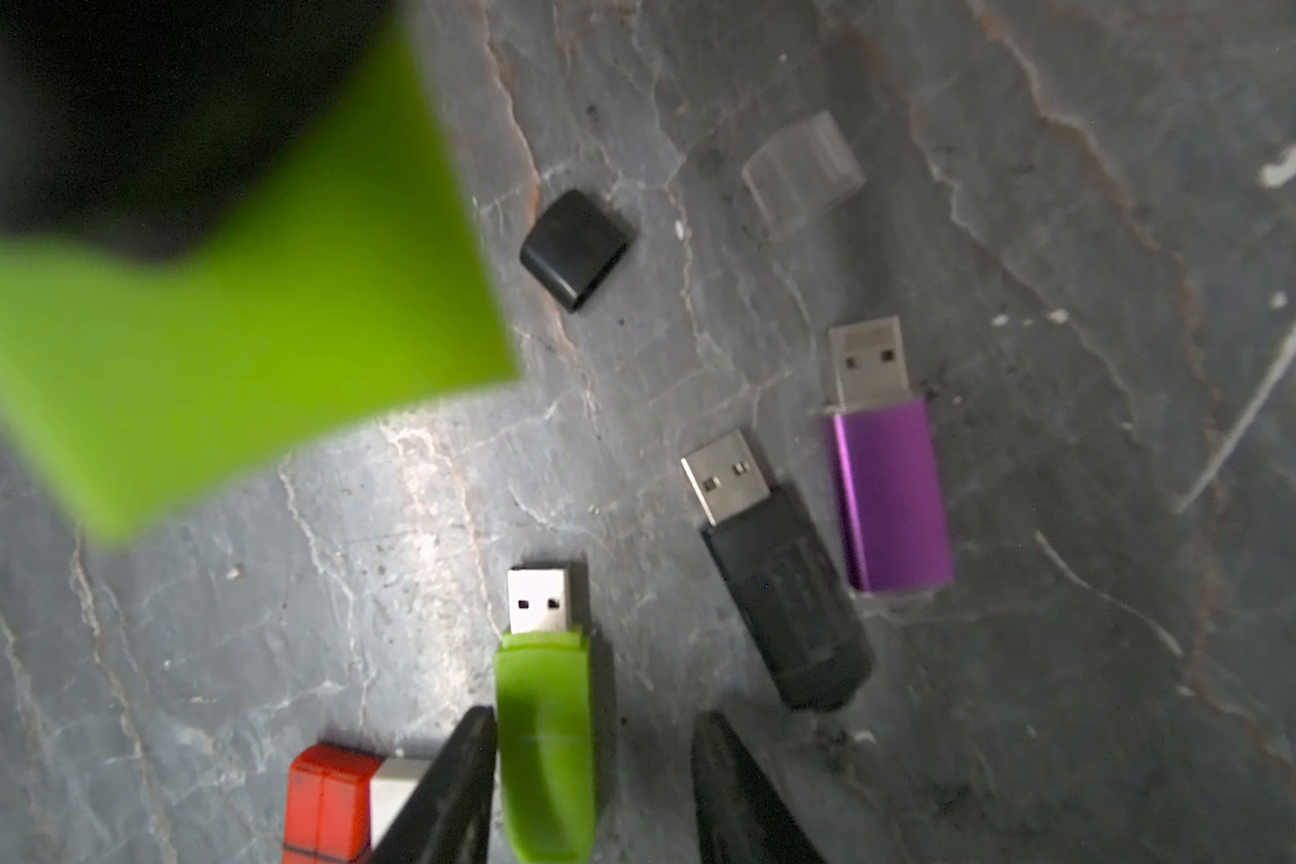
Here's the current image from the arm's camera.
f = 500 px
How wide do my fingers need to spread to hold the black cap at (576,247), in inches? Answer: I'd say 0.6 inches.
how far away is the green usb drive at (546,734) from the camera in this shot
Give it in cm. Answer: Estimated at 9.3 centimetres.
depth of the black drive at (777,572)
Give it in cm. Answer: Its depth is about 9.1 centimetres.
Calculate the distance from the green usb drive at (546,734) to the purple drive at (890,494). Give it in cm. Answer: Estimated: 7.5 centimetres.
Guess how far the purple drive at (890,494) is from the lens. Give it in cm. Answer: It's 8.9 centimetres away.
